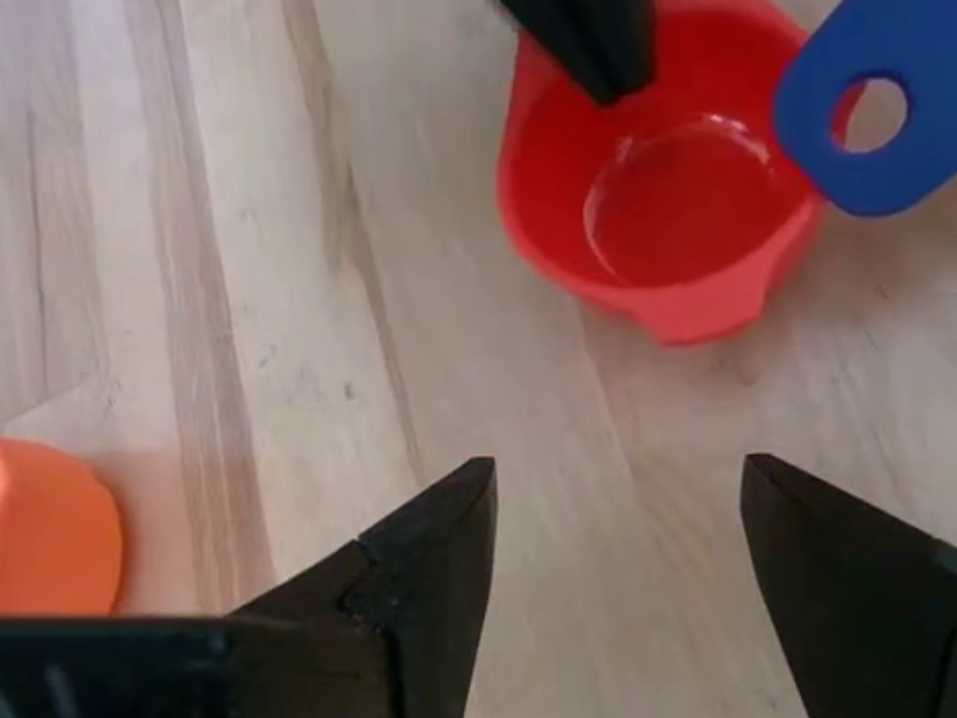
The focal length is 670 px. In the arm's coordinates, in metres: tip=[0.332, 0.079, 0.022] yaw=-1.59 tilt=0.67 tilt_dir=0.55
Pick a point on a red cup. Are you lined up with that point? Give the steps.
Red cup: pixel (661, 207)
Going straight down, the gripper lands at: (658, 486)
Error right in the image ≈ 0.003 m
Error up in the image ≈ 0.057 m
Image right, in the arm's axes = (cos(yaw), sin(yaw)) = (cos(-1.59), sin(-1.59)) = (-0.019, -1.000)
Image up, in the arm's axes = (-sin(yaw), cos(yaw)) = (1.000, -0.019)
Move = error right · image right + error up · image up = 0.003 · (-0.019, -1.000) + 0.057 · (1.000, -0.019) = (0.057, -0.004) m
New position = tip + move = (0.332, 0.079) + (0.057, -0.004) = (0.389, 0.075) m
Distance to move = √(0.057² + (-0.004)²) = 0.057 m
Lined up (within 0.02 m)? 0.057 ≥ 0.02, so no
